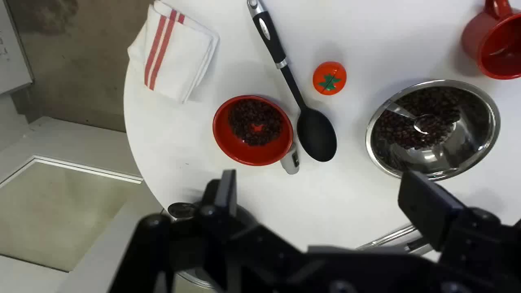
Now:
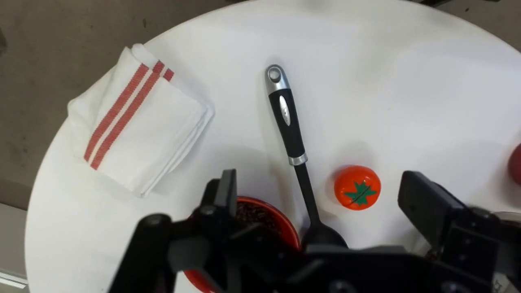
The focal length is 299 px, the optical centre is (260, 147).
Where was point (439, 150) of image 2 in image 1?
[396, 38]
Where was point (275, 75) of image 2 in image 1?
[254, 2]
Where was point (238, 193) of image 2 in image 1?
[249, 94]
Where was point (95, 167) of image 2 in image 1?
[152, 89]
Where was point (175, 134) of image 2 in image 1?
[194, 59]
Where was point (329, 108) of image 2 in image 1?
[301, 19]
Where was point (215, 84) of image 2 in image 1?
[215, 16]
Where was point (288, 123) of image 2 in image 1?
[269, 38]
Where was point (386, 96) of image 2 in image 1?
[344, 0]
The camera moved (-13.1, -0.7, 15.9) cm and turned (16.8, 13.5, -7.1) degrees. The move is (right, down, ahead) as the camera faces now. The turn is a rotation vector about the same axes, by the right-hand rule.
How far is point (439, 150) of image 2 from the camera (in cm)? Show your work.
In image 1: (396, 38)
Lens distortion: small
Without the rotation = (396, 38) rotated by (-16.8, -13.5, 7.1) degrees = (319, 146)
Parallax in x = 319 − 439 = -120 px
Pixels from centre = 319 − 260 = 59 px
Depth = (focal length × move right − pixels from centre × move ahead) / parallax = (299 × (-13.1) − 59 × 15.9) / (-120) = (-3916.9 − 938.1) / (-120) = -4855 / (-120) = 40.5 cm
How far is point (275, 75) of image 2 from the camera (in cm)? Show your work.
In image 1: (254, 2)
Lens distortion: small
Without the rotation = (254, 2) rotated by (-16.8, -13.5, 7.1) degrees = (197, 93)
Parallax in x = 197 − 275 = -78 px
Pixels from centre = 197 − 260 = -63 px
Depth = (focal length × move right − pixels from centre × move ahead) / parallax = (299 × (-13.1) − (-63) × 15.9) / (-78) = (-3916.9 − (-1001.7)) / (-78) = -2915.2 / (-78) = 37.4 cm
